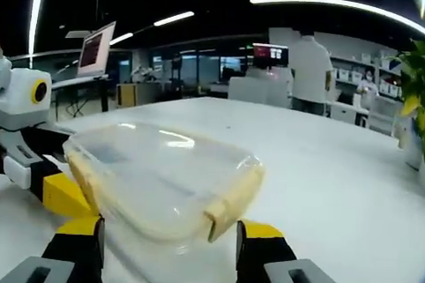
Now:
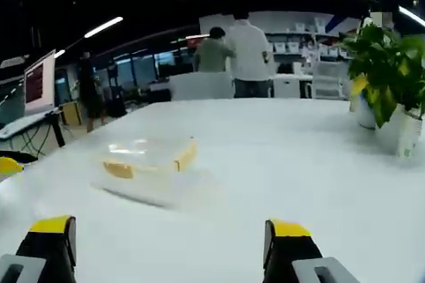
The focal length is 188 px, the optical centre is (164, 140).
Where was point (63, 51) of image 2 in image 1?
[131, 34]
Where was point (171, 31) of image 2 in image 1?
[240, 36]
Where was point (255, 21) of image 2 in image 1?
[322, 42]
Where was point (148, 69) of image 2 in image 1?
[212, 69]
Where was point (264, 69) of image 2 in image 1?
[322, 90]
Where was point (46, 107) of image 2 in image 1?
[96, 72]
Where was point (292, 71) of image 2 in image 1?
[351, 103]
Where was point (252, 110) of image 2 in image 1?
[301, 121]
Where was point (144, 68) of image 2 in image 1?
[208, 67]
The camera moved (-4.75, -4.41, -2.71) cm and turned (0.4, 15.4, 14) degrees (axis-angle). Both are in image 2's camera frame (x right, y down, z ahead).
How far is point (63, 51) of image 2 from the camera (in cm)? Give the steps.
Same point in image 1: (131, 34)
Lens distortion: too large to triangulate
Depth by eye ≈ 469.8 cm
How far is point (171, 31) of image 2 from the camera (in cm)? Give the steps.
Same point in image 1: (240, 36)
Lens distortion: too large to triangulate
Depth by eye ≈ 478.5 cm
